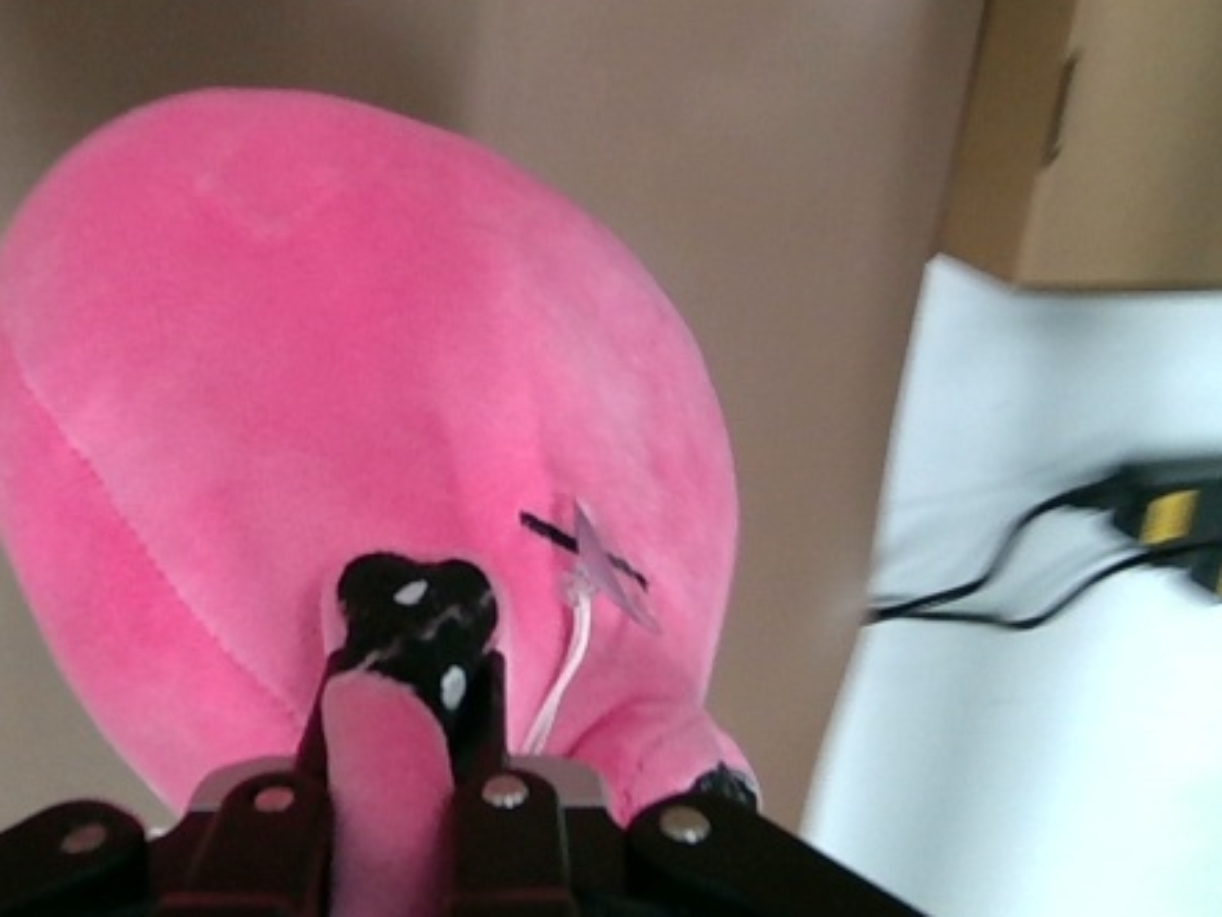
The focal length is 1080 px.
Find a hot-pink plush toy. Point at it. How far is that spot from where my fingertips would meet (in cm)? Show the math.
Where the fingertips would meet: pixel (415, 710), depth ≈ 16.4 cm
Hot-pink plush toy: pixel (292, 342), depth ≈ 21.2 cm
Ahead = object depth - fingertip depth = 21.2 - 16.4 = 4.8 cm
Right of the fingertips ≈ -2.7 cm
Down from the fingertips ≈ -5.5 cm
Distance = √(ahead² + right² + down²) = √(4.8² + (-2.7)² + (-5.5)²) = 7.8 cm
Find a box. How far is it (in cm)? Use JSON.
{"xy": [1165, 109], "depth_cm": 50.1}
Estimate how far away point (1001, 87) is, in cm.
50.8
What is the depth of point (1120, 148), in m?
0.500
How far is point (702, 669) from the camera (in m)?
0.189
